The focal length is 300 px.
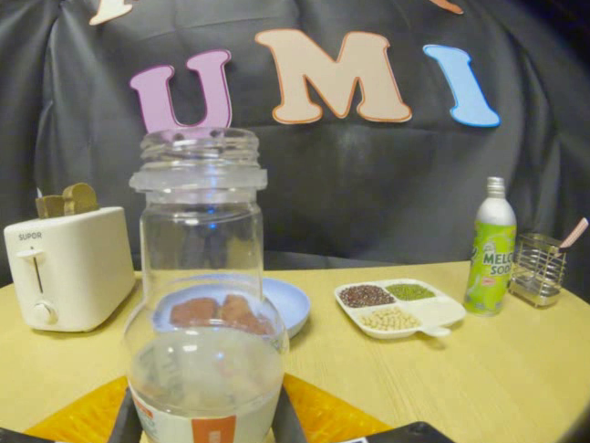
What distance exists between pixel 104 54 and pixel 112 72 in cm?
11.6

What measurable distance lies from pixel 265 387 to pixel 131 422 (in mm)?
58

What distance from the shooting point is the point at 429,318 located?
11.87 inches

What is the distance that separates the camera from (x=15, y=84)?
1.750 ft

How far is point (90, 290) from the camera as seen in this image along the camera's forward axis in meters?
0.28

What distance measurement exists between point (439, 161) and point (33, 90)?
1220 millimetres

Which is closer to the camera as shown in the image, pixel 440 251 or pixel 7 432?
pixel 7 432

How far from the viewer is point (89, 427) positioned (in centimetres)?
6.0

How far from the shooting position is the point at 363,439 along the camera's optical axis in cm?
6.7

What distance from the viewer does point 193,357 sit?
0.08m

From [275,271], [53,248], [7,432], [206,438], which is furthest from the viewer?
[275,271]

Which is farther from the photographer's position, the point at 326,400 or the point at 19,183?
the point at 19,183

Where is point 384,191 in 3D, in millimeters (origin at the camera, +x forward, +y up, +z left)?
(673, 82, -210)

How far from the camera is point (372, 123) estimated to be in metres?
0.66

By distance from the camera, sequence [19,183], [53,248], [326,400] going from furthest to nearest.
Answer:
[19,183] → [53,248] → [326,400]

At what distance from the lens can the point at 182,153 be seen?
8.0 cm

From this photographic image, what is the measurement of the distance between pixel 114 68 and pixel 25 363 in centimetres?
90.9

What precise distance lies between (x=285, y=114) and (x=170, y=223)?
0.66m

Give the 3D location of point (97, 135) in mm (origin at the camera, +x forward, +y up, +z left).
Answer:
(699, 310, 545)

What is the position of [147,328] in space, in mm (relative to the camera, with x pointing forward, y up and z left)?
(80, -39, 46)

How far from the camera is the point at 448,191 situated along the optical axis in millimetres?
661

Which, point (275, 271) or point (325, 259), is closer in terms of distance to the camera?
point (275, 271)

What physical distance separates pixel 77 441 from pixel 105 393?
0.124 feet
